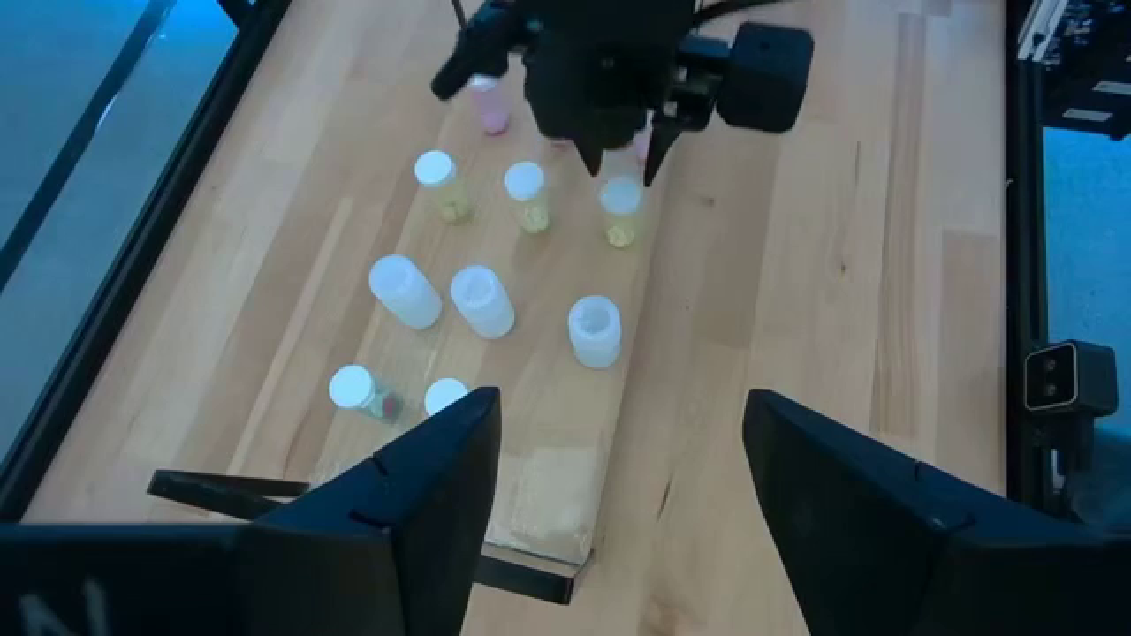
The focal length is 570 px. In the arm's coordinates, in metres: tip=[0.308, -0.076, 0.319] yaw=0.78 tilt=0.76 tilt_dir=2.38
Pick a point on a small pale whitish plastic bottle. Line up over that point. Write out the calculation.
Small pale whitish plastic bottle: pixel (433, 168)
Where the gripper would land: (601, 530)
Gap right in the picture ≈ -0.114 m
Gap up in the picture ≈ 0.231 m
Picture right, in the arm's axes = (cos(yaw), sin(yaw)) = (cos(0.78), sin(0.78)) = (0.711, 0.703)
Picture up, in the arm's axes = (-sin(yaw), cos(yaw)) = (-0.703, 0.711)
Move = gap right × picture right + gap up × picture up = -0.114 × (0.711, 0.703) + 0.231 × (-0.703, 0.711) = (-0.243, 0.084) m
Goal = tip + move = (0.308, -0.076) + (-0.243, 0.084) = (0.065, 0.008) m
Length of the move = √((-0.243)² + 0.084²) = 0.257 m
Already lined up (within 0.02 m)? 0.257 ≥ 0.02, so no
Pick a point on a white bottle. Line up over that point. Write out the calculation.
White bottle: pixel (402, 288)
Where the gripper would land: (601, 530)
Gap right in the picture ≈ -0.127 m
Gap up in the picture ≈ 0.141 m
Picture right, in the arm's axes = (cos(yaw), sin(yaw)) = (cos(0.78), sin(0.78)) = (0.711, 0.703)
Picture up, in the arm's axes = (-sin(yaw), cos(yaw)) = (-0.703, 0.711)
Move = gap right × picture right + gap up × picture up = -0.127 × (0.711, 0.703) + 0.141 × (-0.703, 0.711) = (-0.189, 0.011) m
Goal = tip + move = (0.308, -0.076) + (-0.189, 0.011) = (0.119, -0.065) m
Length of the move = √((-0.189)² + 0.011²) = 0.189 m
Already lined up (within 0.02 m)? 0.189 ≥ 0.02, so no
